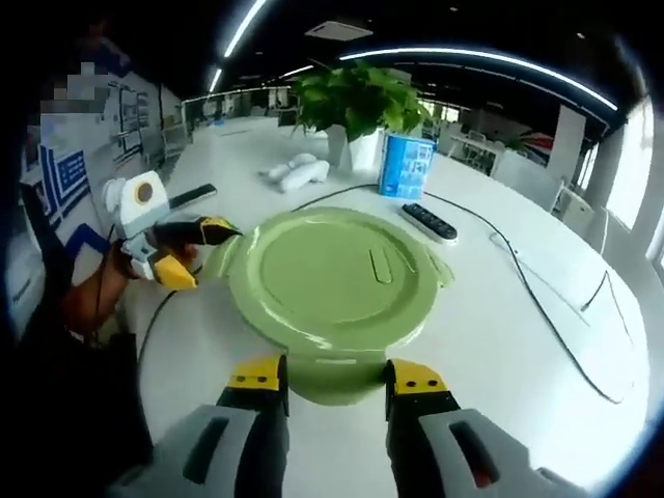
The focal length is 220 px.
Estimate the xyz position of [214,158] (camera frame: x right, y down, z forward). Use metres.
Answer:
(-0.509, -0.387, 0.703)

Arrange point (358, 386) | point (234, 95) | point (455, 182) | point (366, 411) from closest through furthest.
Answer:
point (358, 386), point (366, 411), point (455, 182), point (234, 95)

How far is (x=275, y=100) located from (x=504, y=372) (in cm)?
604.8

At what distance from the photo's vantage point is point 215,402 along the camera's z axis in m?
0.133

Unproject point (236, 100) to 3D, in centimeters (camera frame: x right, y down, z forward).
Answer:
(-264.4, -386.7, 396.6)

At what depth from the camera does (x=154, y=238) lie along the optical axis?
0.198 meters

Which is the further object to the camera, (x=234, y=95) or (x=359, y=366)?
(x=234, y=95)

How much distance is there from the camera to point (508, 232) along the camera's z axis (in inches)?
15.64

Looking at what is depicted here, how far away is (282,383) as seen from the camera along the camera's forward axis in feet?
0.267

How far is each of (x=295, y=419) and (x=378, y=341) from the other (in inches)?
3.97

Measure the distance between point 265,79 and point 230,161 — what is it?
17.572ft

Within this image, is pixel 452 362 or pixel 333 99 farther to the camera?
pixel 333 99

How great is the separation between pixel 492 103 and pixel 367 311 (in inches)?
232.92

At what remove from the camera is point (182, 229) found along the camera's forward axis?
20.9 cm

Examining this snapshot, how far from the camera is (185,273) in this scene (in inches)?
5.84

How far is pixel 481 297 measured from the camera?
0.812 ft

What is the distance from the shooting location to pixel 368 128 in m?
0.456

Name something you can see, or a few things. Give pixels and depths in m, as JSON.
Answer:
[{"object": "food storage container", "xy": [332, 382], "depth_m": 0.102}, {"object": "round green lid", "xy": [338, 274], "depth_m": 0.165}, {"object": "table", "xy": [497, 341], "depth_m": 0.193}]
